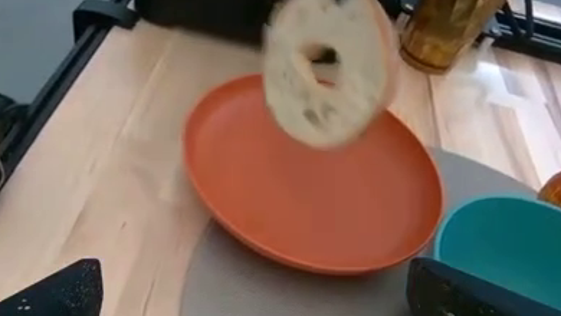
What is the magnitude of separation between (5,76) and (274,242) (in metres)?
1.578

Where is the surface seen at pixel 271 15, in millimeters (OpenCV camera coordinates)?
(-11, -142, 481)

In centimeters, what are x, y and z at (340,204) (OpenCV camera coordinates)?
(4.4, 3.6, 36.1)

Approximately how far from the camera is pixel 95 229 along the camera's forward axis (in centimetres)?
29.6

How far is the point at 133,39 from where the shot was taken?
1.503 ft

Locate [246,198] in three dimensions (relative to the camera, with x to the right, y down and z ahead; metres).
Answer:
(-0.025, 0.030, 0.339)

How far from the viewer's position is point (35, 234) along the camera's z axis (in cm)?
27.9

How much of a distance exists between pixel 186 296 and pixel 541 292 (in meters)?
0.236

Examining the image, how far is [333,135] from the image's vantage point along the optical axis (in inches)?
11.37

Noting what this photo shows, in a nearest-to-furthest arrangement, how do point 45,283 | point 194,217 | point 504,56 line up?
point 45,283
point 194,217
point 504,56

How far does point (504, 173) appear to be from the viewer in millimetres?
461

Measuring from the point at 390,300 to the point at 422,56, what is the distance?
31.9 centimetres

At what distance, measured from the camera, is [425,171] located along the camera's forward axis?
0.384m

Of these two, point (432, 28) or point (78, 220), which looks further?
point (432, 28)

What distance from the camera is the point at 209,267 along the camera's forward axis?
11.79 inches

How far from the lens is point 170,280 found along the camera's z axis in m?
0.286

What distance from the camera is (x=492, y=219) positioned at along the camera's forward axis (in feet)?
1.054

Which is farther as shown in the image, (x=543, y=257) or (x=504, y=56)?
(x=504, y=56)

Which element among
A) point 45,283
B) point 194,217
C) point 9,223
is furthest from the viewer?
point 194,217

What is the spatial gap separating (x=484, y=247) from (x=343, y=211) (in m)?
0.096

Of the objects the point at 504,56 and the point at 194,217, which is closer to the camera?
the point at 194,217

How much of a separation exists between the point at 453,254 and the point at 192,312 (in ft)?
0.573

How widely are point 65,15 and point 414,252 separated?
1.945m
